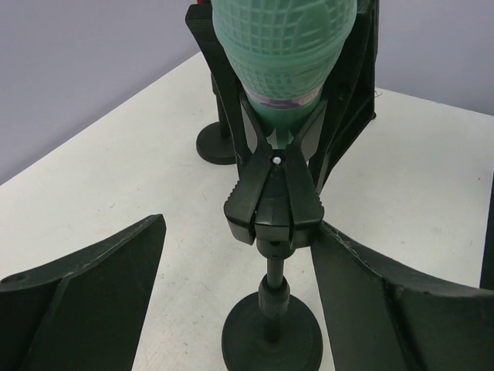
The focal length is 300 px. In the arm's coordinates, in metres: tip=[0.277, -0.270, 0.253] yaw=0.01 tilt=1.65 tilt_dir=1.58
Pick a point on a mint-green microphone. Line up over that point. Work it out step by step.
Mint-green microphone: pixel (282, 44)
Where the gripper would land: (250, 356)
Error right in the picture ≈ 0.021 m
Error up in the picture ≈ 0.013 m
Picture right, in the arm's axes = (cos(yaw), sin(yaw)) = (cos(0.01), sin(0.01)) = (1.000, 0.010)
Picture up, in the arm's axes = (-sin(yaw), cos(yaw)) = (-0.010, 1.000)
Move = error right · picture right + error up · picture up = 0.021 · (1.000, 0.010) + 0.013 · (-0.010, 1.000) = (0.021, 0.013) m
New position = tip + move = (0.277, -0.270) + (0.021, 0.013) = (0.298, -0.257) m
Distance to move = √(0.021² + 0.013²) = 0.025 m
Lined up to begin with (within 0.02 m)? 0.025 ≥ 0.02, so no
